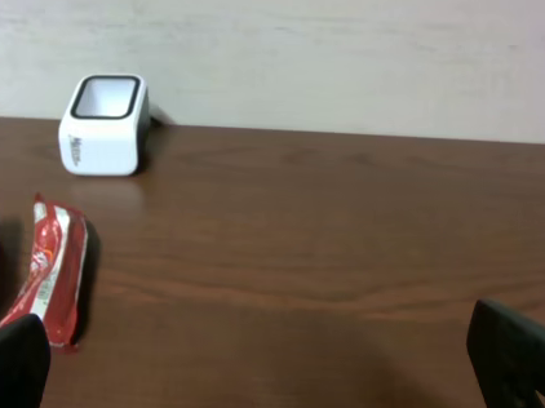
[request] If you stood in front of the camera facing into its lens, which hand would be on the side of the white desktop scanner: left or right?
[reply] right
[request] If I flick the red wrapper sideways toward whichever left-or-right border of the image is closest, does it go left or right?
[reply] left
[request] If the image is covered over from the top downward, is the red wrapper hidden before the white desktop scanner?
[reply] no
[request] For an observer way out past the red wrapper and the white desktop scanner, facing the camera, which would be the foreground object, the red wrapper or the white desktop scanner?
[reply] the white desktop scanner
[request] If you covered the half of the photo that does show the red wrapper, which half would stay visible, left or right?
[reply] right
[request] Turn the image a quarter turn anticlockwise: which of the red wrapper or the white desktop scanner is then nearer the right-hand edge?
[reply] the red wrapper
